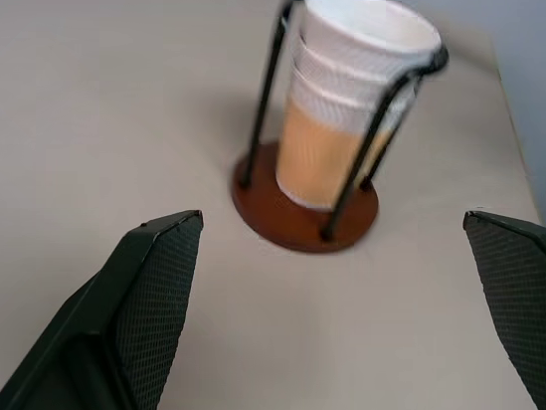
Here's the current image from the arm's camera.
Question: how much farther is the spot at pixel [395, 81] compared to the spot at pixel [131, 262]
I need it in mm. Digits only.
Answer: 98

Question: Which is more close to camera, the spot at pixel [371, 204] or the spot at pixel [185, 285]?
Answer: spot at pixel [185, 285]

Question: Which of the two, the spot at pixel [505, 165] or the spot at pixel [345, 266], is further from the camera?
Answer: spot at pixel [505, 165]

